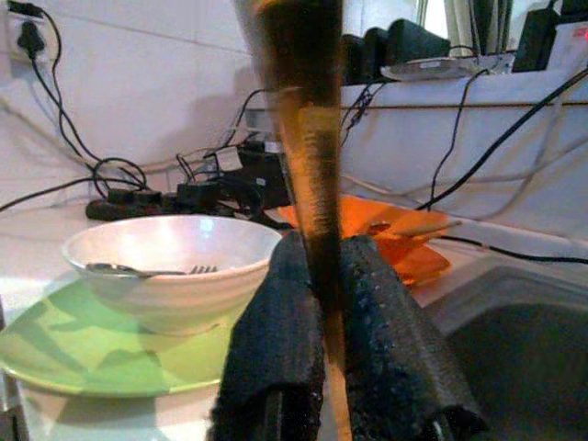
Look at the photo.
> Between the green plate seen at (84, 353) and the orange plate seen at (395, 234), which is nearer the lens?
The green plate
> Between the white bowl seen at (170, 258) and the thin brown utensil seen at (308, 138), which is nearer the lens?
The thin brown utensil
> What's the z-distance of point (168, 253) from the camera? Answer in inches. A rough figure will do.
13 in
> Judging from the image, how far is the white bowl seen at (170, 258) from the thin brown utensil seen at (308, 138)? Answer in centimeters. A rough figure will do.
29 cm
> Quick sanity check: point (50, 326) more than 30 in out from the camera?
Nope
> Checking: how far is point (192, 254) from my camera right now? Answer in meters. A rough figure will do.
0.33 m
